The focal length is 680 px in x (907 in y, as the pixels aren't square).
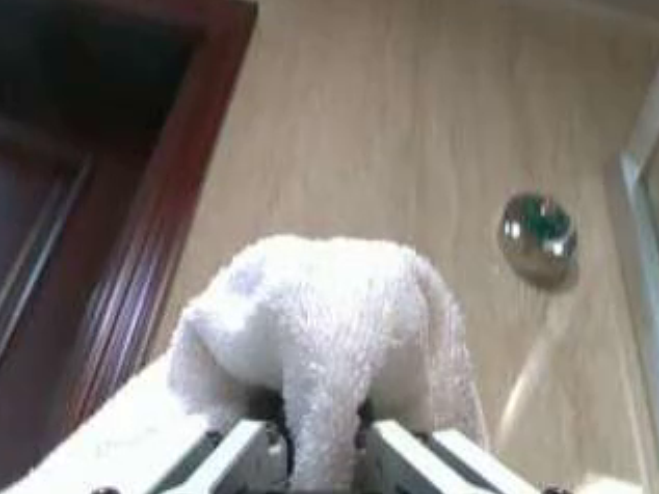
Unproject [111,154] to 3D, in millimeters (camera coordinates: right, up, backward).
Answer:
(-299, 96, -900)

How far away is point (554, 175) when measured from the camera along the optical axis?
0.88 metres

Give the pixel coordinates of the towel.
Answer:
(319,318)

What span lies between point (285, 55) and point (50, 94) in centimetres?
34.1

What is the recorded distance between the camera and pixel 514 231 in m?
0.79

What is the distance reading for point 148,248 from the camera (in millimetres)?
697

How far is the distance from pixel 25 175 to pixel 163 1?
10.09 inches

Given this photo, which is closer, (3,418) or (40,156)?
(3,418)

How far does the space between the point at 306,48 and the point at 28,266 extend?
0.43 metres

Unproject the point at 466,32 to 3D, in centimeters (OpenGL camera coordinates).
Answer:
(20.5, 24.4, -102.1)

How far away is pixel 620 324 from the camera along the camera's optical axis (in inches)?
30.06

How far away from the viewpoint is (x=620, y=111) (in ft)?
3.18

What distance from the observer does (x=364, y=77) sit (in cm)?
92.3

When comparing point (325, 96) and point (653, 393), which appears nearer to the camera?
point (653, 393)

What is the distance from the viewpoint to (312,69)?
0.92 m

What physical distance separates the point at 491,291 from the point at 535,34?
0.42 meters

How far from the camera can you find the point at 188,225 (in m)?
0.73
